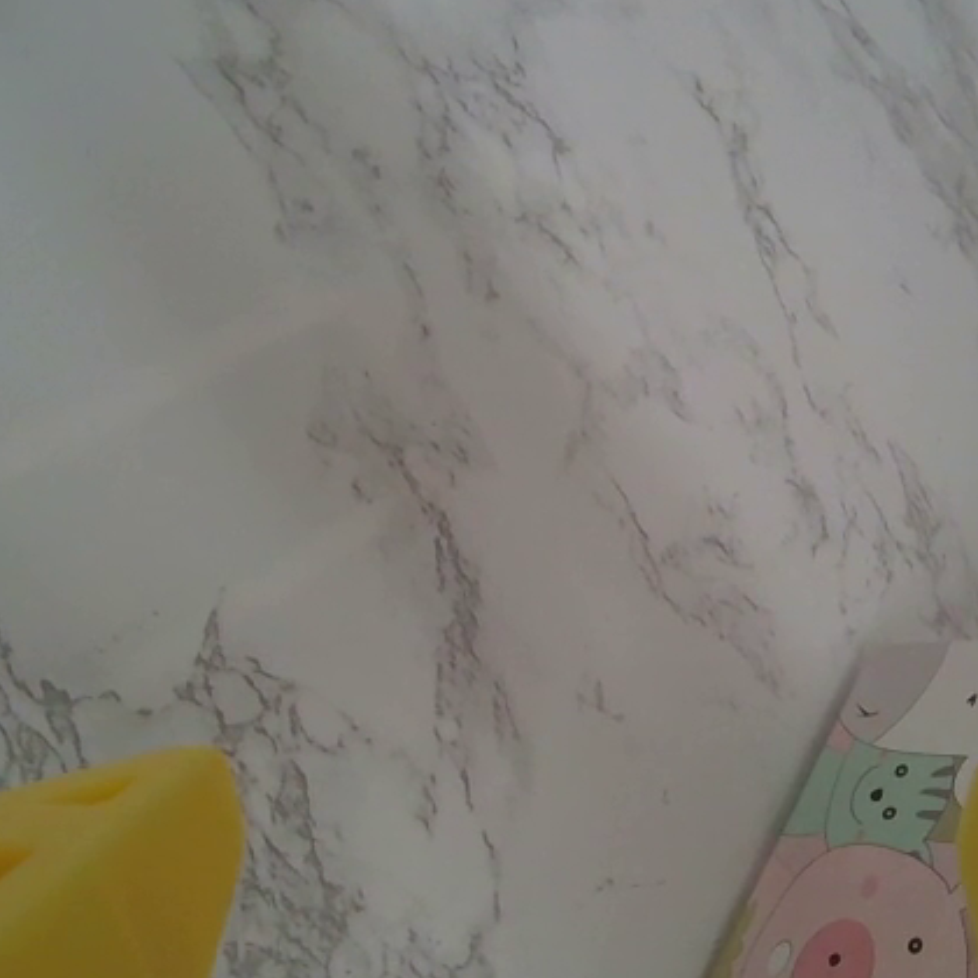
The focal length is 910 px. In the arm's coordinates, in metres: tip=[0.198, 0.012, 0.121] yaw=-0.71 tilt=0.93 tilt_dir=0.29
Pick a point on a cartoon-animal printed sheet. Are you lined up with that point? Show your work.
Cartoon-animal printed sheet: pixel (846, 965)
Where the gripper would land, going straight down: (271, 755)
Gap right in the image ≈ 0.125 m
Gap up in the image ≈ -0.048 m
Image right, in the arm's axes = (cos(yaw), sin(yaw)) = (cos(-0.71), sin(-0.71)) = (0.758, -0.652)
Image up, in the arm's axes = (-sin(yaw), cos(yaw)) = (0.652, 0.758)
Move = gap right × image right + gap up × image up = 0.125 × (0.758, -0.652) + (-0.048) × (0.652, 0.758) = (0.063, -0.118) m
New position = tip + move = (0.198, 0.012) + (0.063, -0.118) = (0.261, -0.106) m
Distance to move = √(0.063² + (-0.118)²) = 0.134 m
Lined up (within 0.02 m)? 0.134 ≥ 0.02, so no
